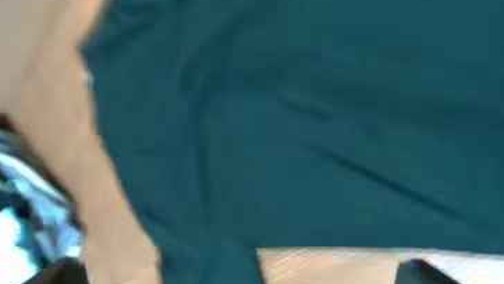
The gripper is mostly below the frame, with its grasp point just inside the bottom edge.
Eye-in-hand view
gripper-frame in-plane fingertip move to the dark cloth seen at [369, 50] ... right by 113 mm / down by 42 mm
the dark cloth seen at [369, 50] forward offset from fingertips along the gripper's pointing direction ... 318 mm
